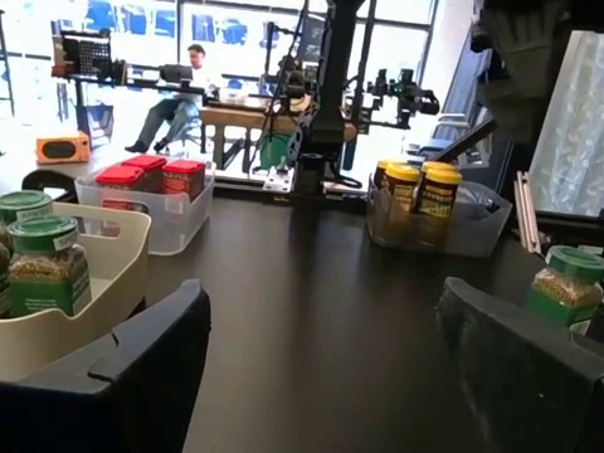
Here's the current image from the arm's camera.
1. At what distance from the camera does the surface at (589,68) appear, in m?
Roughly 2.385 meters from the viewpoint.
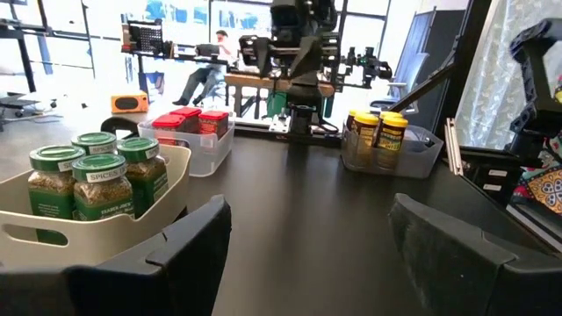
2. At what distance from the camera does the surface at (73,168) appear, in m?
Roughly 0.283 meters from the viewpoint.
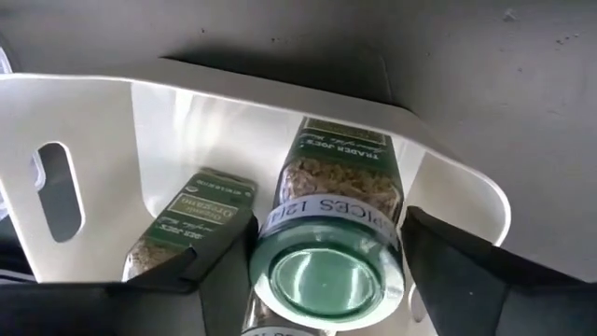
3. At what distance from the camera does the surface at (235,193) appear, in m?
Roughly 0.179 meters from the viewpoint.
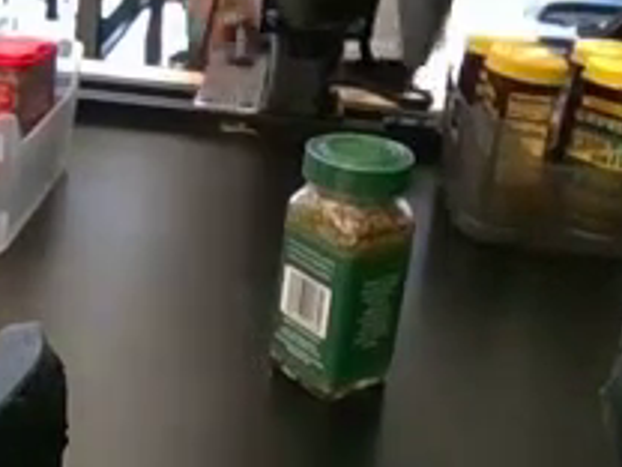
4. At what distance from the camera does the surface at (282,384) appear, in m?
Roughly 0.449 meters from the viewpoint.
